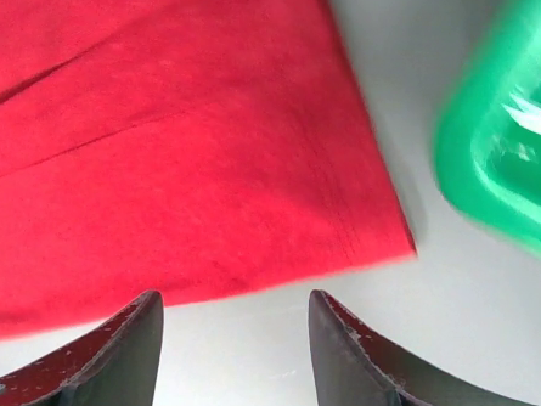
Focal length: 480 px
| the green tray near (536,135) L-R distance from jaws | right by 9.5 cm |
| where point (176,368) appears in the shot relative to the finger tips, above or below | below |
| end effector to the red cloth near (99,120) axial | 8.3 cm |
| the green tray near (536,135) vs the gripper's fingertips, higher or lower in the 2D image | higher |
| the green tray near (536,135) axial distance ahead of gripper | 3.9 cm |
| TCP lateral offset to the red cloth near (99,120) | left by 5.7 cm |
